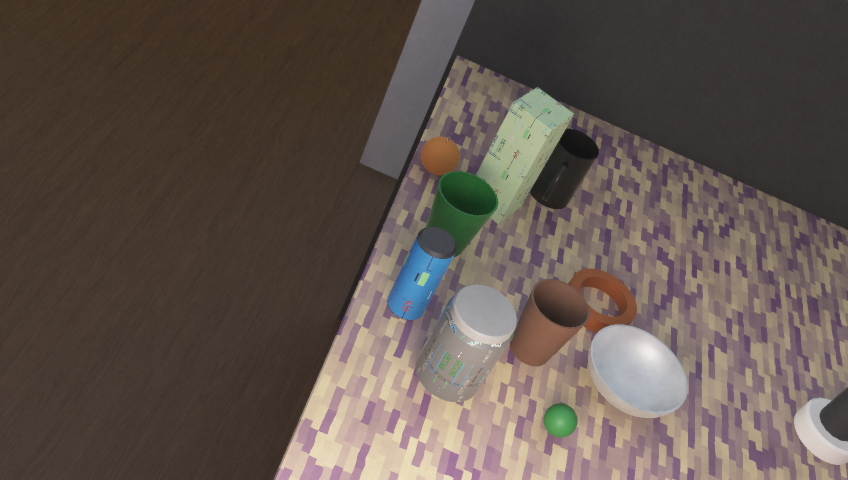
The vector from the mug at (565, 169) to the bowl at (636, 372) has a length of 0.33m.
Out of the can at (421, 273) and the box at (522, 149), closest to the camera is the can.
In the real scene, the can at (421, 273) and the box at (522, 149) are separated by 0.29m, point to point.
